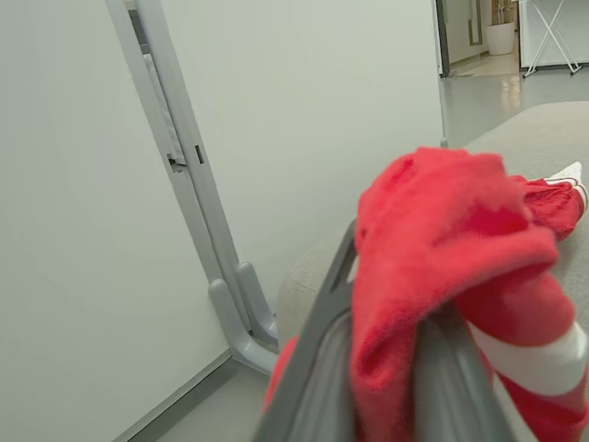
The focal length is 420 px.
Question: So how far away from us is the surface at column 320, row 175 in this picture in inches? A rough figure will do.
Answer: 41 inches

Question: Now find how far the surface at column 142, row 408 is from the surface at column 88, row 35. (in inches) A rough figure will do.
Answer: 25 inches

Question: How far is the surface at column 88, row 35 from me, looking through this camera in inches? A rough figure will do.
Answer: 26 inches

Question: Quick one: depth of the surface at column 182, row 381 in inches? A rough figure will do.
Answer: 34 inches

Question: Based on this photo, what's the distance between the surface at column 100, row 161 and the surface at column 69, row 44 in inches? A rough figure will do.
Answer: 7 inches

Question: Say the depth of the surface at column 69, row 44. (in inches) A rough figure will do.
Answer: 26 inches

